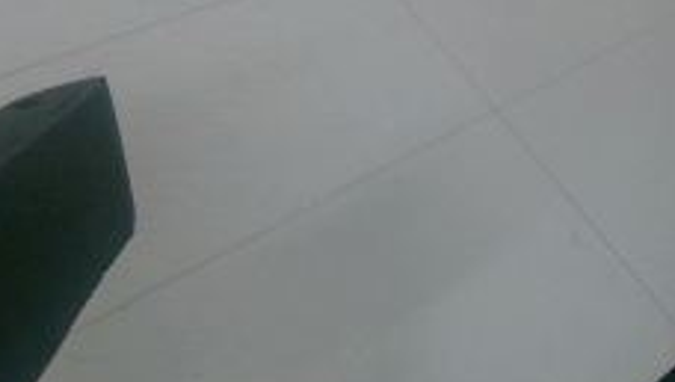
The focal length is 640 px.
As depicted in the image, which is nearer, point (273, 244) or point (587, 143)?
point (273, 244)

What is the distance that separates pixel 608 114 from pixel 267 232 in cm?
14.3

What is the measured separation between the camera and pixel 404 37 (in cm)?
25.5

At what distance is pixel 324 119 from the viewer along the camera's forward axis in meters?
0.23

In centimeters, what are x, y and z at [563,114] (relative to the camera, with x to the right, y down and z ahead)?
(9.0, -3.0, 24.6)

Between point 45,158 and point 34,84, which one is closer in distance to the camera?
point 45,158

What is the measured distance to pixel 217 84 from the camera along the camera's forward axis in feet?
0.77

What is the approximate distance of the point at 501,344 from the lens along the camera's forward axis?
200mm

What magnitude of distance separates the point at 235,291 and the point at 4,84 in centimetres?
10.8

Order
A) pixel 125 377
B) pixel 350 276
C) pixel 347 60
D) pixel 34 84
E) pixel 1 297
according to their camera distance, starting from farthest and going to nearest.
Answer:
pixel 347 60
pixel 34 84
pixel 350 276
pixel 125 377
pixel 1 297

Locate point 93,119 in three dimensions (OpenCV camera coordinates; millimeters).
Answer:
(-30, -9, 82)

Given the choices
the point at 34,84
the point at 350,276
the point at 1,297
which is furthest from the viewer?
the point at 34,84

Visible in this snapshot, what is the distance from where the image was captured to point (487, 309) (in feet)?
0.67

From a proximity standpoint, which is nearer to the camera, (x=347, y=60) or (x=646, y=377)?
(x=646, y=377)

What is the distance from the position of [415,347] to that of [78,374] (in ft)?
0.31

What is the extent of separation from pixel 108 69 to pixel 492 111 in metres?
0.14

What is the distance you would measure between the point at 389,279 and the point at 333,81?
0.262ft

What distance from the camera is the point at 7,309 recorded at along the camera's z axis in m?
0.07

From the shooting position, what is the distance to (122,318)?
0.633 ft

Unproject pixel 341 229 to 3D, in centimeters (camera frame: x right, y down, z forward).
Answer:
(0.2, 1.2, 21.3)

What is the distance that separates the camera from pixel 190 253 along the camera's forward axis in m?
0.20

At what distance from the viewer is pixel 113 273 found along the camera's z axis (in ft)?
0.65

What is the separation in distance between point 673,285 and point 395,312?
0.10 meters
